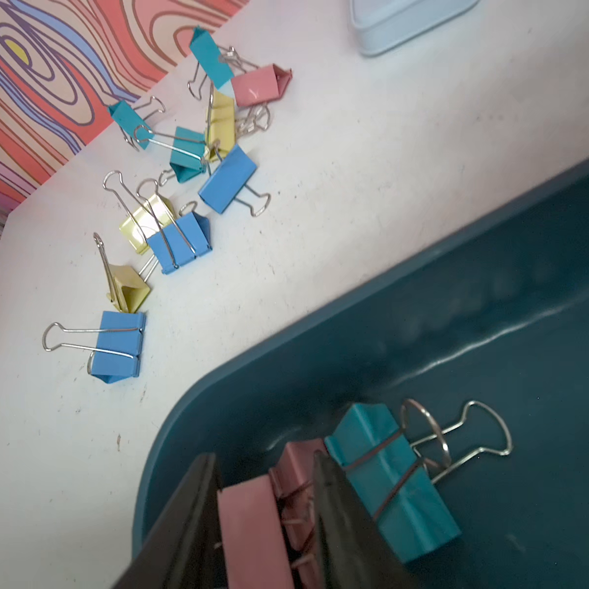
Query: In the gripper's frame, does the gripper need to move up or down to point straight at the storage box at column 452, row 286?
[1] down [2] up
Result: [2] up
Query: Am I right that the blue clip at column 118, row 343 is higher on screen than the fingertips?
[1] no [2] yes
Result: [2] yes
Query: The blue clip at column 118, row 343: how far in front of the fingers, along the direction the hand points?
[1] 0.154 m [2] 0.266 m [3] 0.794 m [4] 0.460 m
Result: [1] 0.154 m
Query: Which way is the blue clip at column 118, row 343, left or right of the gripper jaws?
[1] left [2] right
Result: [1] left
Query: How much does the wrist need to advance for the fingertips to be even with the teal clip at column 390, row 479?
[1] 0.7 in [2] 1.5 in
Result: [1] 0.7 in
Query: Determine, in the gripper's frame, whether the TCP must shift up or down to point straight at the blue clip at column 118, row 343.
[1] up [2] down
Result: [2] down
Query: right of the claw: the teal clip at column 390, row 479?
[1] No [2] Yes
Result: [2] Yes
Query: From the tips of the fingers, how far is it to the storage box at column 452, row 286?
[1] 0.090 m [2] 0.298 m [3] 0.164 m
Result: [1] 0.090 m
